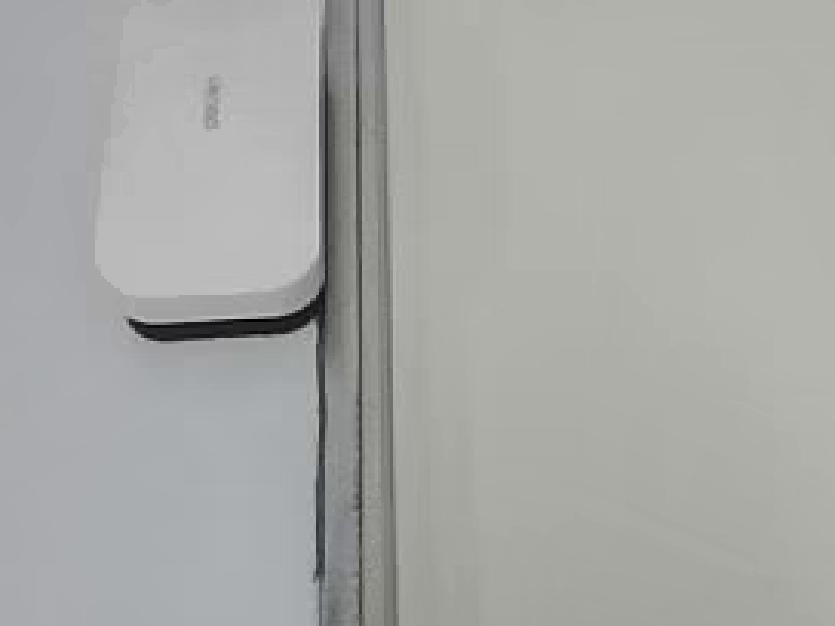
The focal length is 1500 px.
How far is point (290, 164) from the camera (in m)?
0.453
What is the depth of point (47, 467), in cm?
39.9
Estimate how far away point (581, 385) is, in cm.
42.1
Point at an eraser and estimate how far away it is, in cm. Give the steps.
Location: (216, 154)
Opposite edges: (105, 158), (323, 158)
Apparent size = 323 - 105 = 218 px
Physical size ≈ 6.5 cm
Distance from the camera = focal length * physical size / apparent size = 1500 * 6.5 / 218 = 44.7 cm
